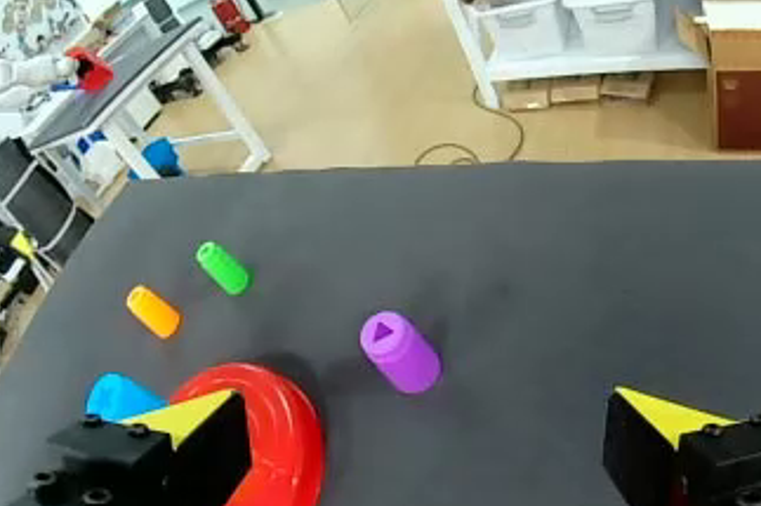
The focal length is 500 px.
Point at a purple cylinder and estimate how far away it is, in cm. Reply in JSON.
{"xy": [404, 349], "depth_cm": 29.4}
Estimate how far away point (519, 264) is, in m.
0.357
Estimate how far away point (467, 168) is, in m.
0.449
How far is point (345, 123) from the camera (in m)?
2.159
